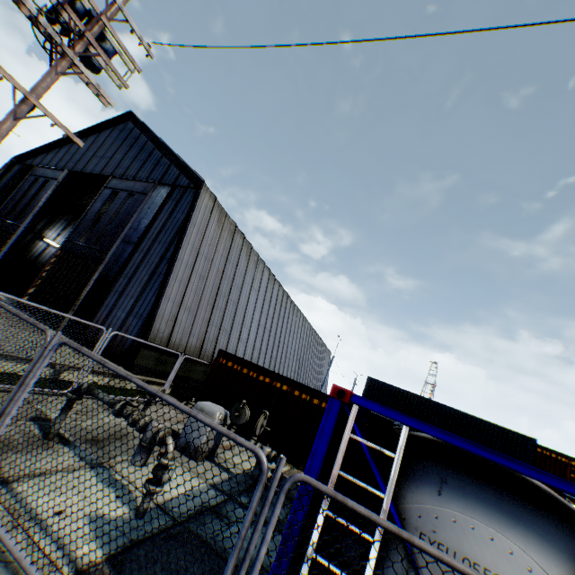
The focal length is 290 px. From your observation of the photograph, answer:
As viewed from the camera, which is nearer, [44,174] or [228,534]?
[228,534]

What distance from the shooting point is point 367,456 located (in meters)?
2.79

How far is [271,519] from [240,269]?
19.8 meters

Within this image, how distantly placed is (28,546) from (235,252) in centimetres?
1874

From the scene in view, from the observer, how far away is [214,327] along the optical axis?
18781mm

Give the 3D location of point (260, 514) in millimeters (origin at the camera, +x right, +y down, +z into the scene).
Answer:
(-242, 2002, 2537)

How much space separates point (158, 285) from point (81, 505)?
1196 centimetres

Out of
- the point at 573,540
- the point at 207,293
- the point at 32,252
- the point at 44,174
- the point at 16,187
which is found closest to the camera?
the point at 573,540

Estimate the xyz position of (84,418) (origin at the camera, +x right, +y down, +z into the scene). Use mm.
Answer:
(-5285, 3410, 7500)

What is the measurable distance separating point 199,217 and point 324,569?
16.7 m

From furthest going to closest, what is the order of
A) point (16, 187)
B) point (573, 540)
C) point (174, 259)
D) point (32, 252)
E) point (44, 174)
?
point (32, 252) → point (16, 187) → point (44, 174) → point (174, 259) → point (573, 540)

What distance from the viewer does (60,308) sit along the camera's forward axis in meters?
16.5

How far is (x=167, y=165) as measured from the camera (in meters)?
19.5

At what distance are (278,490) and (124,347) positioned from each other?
14.1m

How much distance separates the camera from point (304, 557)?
9.11 feet

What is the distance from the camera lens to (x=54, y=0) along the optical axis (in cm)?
613

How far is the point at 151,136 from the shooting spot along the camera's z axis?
21656 millimetres

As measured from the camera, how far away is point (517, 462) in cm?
246

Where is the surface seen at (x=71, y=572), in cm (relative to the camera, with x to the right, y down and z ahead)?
(-246, 325, 328)

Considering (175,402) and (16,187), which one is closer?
(175,402)

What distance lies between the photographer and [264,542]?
8.01 feet

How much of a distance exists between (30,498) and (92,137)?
2869cm

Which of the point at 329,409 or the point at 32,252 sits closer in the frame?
the point at 329,409
